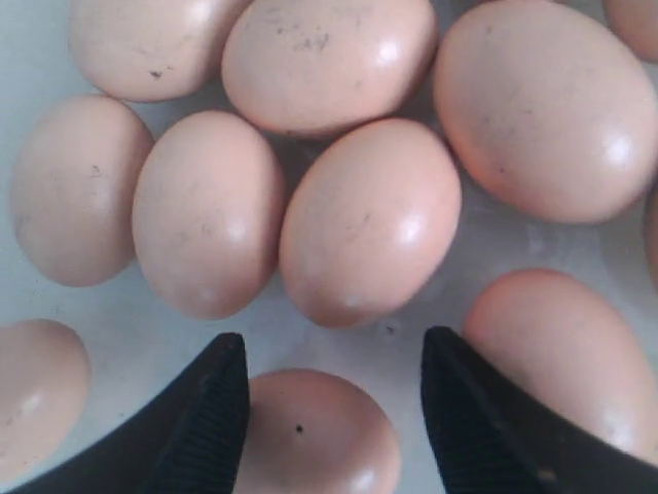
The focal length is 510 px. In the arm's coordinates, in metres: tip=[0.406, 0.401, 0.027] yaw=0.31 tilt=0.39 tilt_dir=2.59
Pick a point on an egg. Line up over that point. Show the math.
Egg: at (83, 154)
Going straight down, the gripper lands at: (337, 364)
Error right in the image ≈ -0.072 m
Error up in the image ≈ 0.050 m
Image right, in the arm's axes = (cos(yaw), sin(yaw)) = (cos(0.31), sin(0.31)) = (0.952, 0.305)
Image up, in the arm's axes = (-sin(yaw), cos(yaw)) = (-0.305, 0.952)
Move = error right × image right + error up × image up = -0.072 × (0.952, 0.305) + 0.050 × (-0.305, 0.952) = (-0.084, 0.026) m
Goal = tip + move = (0.406, 0.401) + (-0.084, 0.026) = (0.322, 0.427) m
Length of the move = √((-0.084)² + 0.026²) = 0.088 m
Lined up already (within 0.02 m)? 0.088 ≥ 0.02, so no
